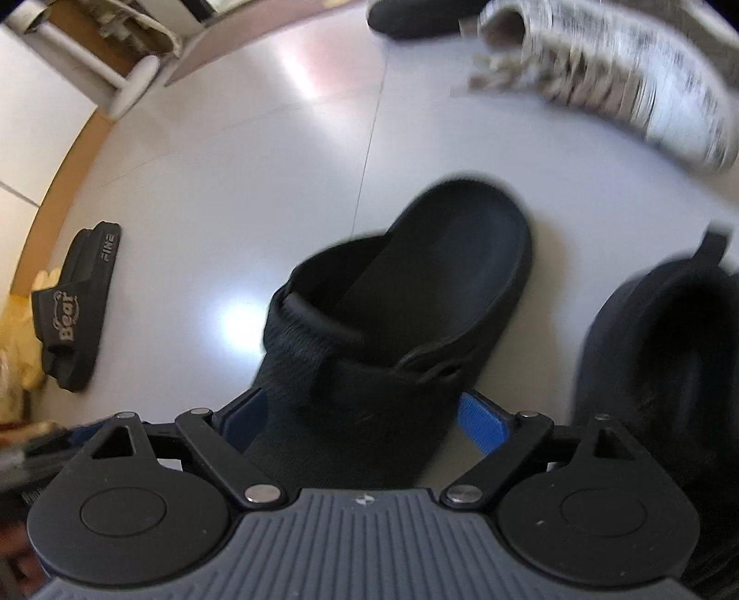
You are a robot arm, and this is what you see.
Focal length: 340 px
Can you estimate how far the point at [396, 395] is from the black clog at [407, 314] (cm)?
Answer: It comes to 6.0 cm.
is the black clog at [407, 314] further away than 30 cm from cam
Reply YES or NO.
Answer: NO
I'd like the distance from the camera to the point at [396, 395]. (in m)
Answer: The camera is 0.141 m from the point at [396, 395].
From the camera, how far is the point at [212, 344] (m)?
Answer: 0.303 m.
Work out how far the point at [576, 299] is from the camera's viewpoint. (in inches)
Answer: Roughly 8.0 in from the viewpoint.
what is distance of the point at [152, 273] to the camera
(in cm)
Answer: 37.5 cm or so.
